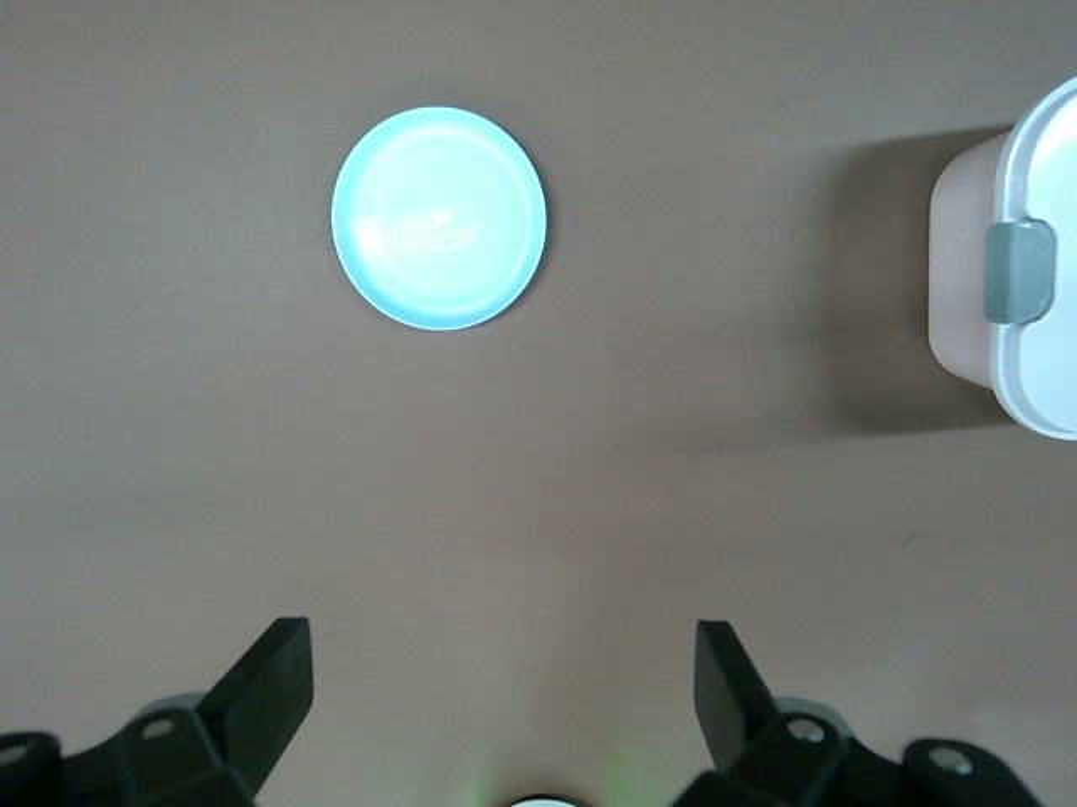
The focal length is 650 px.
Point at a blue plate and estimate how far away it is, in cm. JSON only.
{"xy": [440, 205], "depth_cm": 56.5}
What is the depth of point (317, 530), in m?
0.638
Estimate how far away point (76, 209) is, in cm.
58.2
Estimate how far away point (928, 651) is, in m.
0.643
